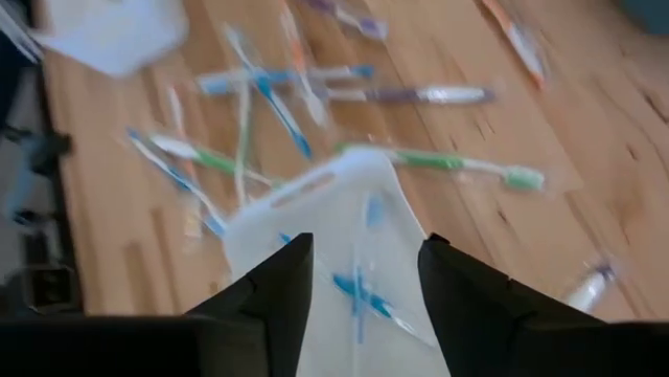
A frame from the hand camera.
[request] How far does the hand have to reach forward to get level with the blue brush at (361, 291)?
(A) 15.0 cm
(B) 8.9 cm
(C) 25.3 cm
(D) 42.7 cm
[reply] (A)
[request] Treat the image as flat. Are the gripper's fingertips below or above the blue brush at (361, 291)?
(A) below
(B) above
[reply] (B)
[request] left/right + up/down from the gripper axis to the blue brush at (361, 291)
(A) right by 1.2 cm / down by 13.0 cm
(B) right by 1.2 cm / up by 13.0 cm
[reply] (A)
